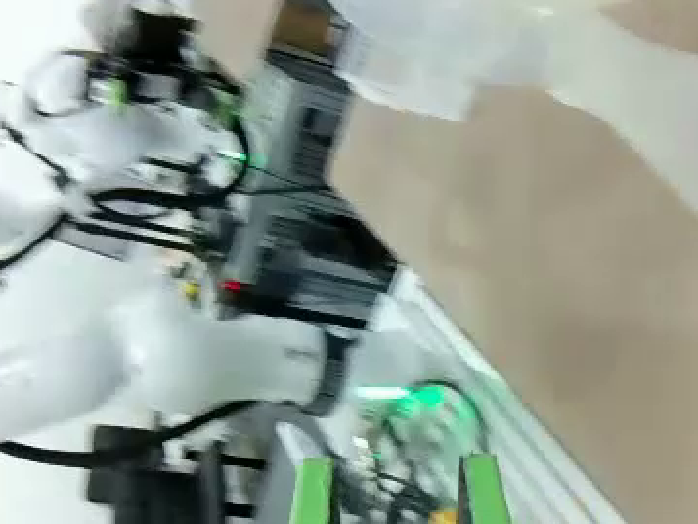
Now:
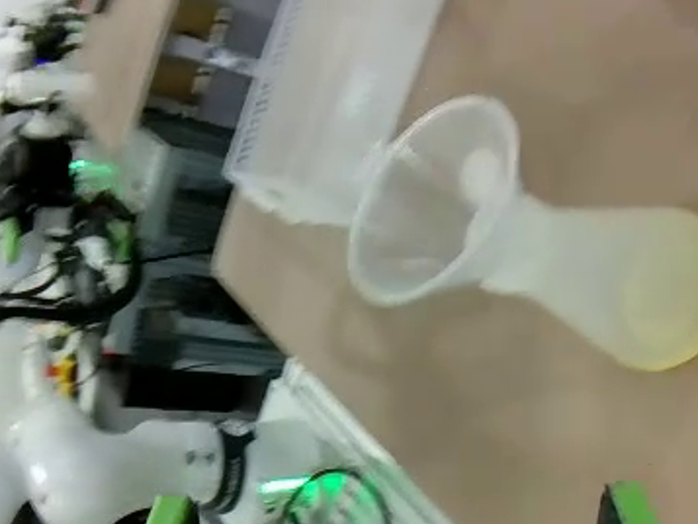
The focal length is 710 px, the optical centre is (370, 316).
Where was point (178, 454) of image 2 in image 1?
[278, 347]
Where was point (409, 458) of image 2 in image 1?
[502, 346]
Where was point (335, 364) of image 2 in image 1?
[437, 259]
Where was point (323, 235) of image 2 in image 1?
[433, 136]
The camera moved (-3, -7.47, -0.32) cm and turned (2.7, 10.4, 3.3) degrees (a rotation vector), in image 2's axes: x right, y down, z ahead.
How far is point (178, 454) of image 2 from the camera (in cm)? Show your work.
Same point in image 1: (278, 347)
Lens distortion: too large to triangulate
Estimated depth ≈ 84.1 cm
